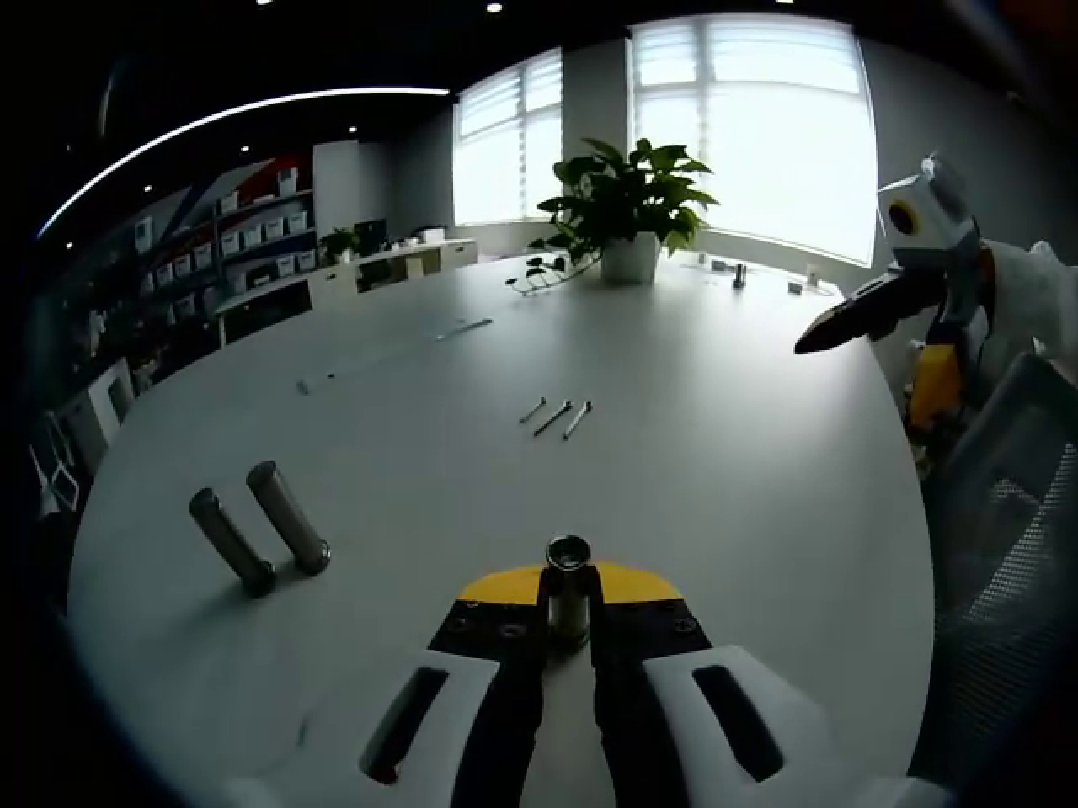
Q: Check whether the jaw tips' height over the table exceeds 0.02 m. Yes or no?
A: Yes
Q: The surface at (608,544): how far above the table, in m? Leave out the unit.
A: 0.000
